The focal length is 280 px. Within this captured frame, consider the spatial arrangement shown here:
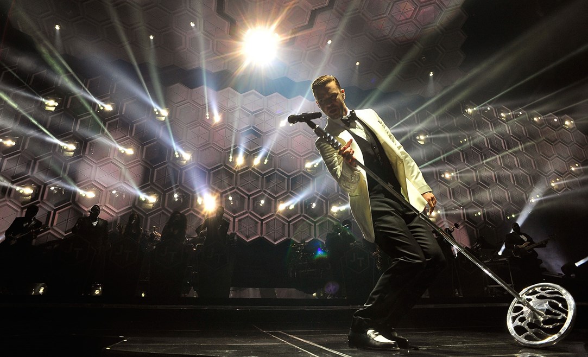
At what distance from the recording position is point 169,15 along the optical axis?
5910 mm

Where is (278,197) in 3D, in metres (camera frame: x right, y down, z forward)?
(-0.39, 0.48, 7.11)

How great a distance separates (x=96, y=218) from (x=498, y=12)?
8.34 m

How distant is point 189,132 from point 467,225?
7.66 meters

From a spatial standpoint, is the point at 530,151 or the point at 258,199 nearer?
the point at 258,199

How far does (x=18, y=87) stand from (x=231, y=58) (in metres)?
4.77

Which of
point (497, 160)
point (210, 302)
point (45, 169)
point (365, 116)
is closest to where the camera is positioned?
point (365, 116)

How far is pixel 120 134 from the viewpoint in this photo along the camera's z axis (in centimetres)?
673

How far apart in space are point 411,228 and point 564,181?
1023 centimetres

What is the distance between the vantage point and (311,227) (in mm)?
7023

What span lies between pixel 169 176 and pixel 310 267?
3.99 meters

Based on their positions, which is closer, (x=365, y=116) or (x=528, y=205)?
(x=365, y=116)

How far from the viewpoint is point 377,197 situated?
1513 millimetres

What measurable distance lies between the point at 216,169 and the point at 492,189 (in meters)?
7.62

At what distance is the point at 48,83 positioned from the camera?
6.61 m

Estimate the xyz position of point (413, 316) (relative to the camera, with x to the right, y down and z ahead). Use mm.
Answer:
(1107, 1280, 2627)

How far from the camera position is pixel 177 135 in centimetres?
705

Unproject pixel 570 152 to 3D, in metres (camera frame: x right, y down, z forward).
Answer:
(8.67, -0.82, 8.88)

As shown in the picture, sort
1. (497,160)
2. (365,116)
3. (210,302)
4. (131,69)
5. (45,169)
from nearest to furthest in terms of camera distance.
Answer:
(365,116) → (210,302) → (45,169) → (131,69) → (497,160)

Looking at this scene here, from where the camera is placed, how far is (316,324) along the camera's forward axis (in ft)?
8.19

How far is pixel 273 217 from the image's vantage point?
690 centimetres

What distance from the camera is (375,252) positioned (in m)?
3.54
